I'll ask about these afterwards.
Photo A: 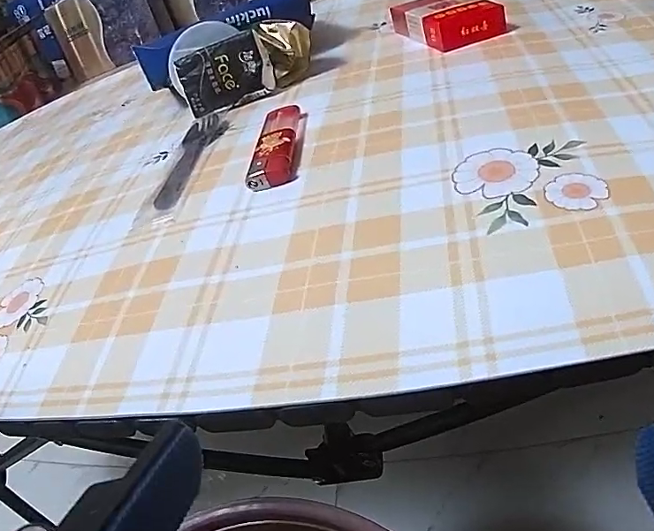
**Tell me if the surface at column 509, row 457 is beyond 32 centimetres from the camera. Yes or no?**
Yes.

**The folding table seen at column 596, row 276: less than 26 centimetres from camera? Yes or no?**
Yes.

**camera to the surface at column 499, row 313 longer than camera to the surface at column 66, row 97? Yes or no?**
No.

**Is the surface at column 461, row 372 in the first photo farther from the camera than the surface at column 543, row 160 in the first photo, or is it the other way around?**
The surface at column 543, row 160 in the first photo.

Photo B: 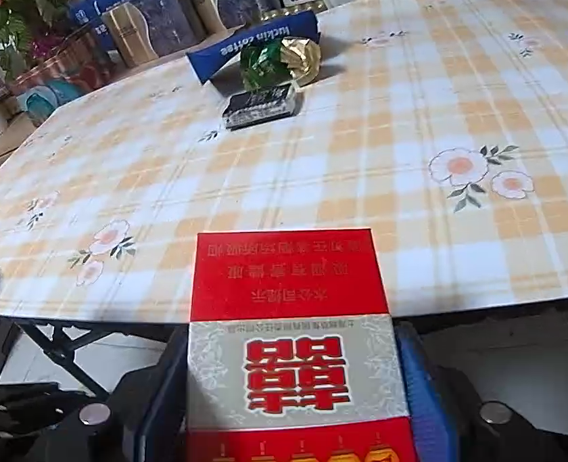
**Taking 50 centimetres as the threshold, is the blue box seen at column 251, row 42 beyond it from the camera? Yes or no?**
No.

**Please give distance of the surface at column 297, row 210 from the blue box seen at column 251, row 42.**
23.5 centimetres.

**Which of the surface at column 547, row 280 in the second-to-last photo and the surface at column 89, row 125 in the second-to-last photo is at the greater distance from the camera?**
The surface at column 89, row 125 in the second-to-last photo.

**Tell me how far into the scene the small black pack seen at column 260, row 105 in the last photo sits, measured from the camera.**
36.3 centimetres.

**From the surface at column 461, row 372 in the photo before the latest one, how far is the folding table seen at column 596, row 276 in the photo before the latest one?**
5.8 centimetres.

